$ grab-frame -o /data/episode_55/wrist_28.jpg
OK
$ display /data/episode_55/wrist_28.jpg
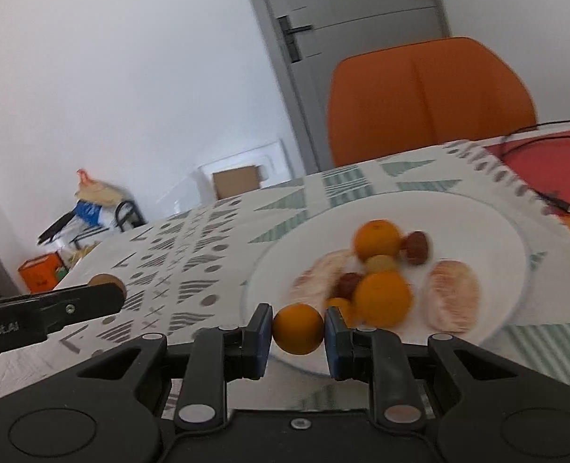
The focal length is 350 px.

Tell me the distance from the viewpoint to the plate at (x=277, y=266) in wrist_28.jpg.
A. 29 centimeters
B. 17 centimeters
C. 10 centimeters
A. 29 centimeters
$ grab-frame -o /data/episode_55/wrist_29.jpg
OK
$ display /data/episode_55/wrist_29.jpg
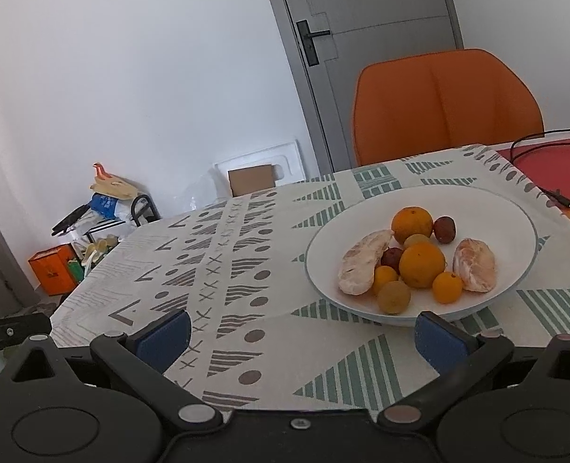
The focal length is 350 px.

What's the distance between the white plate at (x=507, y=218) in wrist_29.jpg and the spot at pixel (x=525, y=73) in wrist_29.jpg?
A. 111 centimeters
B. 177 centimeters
A. 111 centimeters
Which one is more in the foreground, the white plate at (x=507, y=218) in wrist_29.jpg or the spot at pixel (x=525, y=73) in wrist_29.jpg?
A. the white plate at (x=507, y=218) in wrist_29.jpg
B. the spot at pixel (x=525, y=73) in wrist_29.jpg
A. the white plate at (x=507, y=218) in wrist_29.jpg
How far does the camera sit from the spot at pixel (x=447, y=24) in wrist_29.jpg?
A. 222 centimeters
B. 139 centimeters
B. 139 centimeters
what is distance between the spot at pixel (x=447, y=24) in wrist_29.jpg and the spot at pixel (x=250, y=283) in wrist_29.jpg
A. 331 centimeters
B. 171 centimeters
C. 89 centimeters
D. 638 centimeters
B. 171 centimeters
